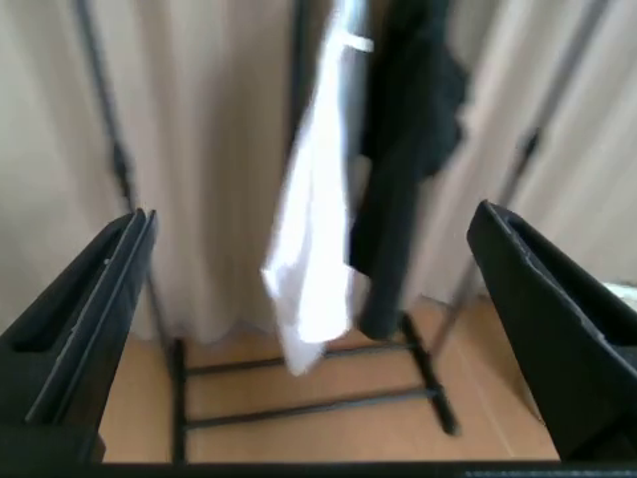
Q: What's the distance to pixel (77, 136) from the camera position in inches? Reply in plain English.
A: From where the picture was taken, pixel (77, 136) is about 32.4 inches away.
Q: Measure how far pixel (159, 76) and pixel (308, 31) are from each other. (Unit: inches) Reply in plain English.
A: The straight-line distance between pixel (159, 76) and pixel (308, 31) is 11.0 inches.
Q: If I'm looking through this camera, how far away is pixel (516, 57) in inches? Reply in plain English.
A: Pixel (516, 57) appears at a camera distance of 34.4 inches.
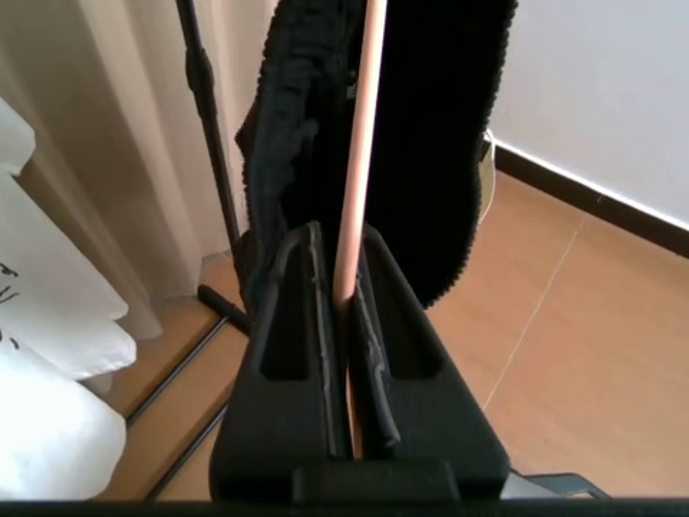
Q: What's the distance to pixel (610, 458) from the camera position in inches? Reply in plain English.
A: From where the picture was taken, pixel (610, 458) is about 45.1 inches away.
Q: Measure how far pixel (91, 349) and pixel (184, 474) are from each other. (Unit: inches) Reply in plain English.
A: The straight-line distance between pixel (91, 349) and pixel (184, 474) is 18.2 inches.
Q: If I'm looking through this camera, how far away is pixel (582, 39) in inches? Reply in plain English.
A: Pixel (582, 39) appears at a camera distance of 48.2 inches.
